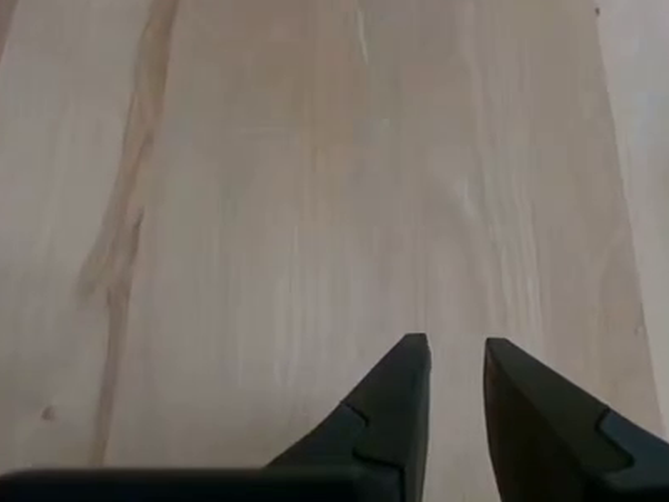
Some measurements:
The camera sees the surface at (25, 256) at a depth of 0.165 meters.
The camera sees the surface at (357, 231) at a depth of 0.188 meters.
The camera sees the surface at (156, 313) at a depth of 0.166 meters.
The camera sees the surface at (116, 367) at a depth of 0.159 meters.
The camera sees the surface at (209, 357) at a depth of 0.165 meters.
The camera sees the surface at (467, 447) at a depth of 0.170 meters.
